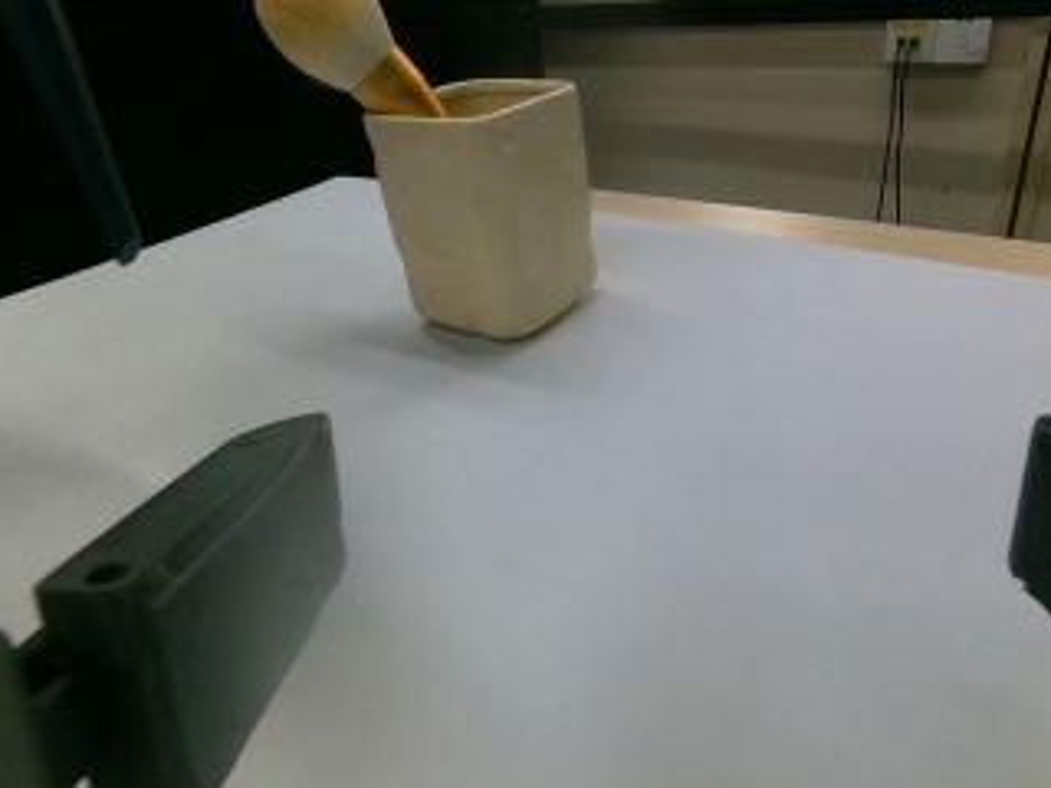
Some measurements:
In the wrist camera's frame, what's the left/right, up/down and forward/back translation from the brush @ (333,41) to the cup @ (481,169)? In meters, please. A rough figure will do.
right 0.06, down 0.05, forward 0.00
Do you think the cup is too wide for the gripper fingers if they open to 0.055 m?
Yes.
